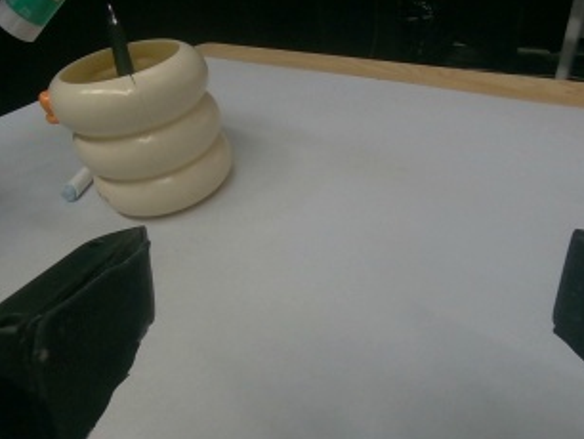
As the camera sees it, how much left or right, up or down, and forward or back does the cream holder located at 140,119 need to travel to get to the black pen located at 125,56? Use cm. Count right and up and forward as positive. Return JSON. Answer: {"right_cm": -2.7, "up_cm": 5.3, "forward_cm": 3.8}
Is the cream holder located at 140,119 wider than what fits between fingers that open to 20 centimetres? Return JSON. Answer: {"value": false}
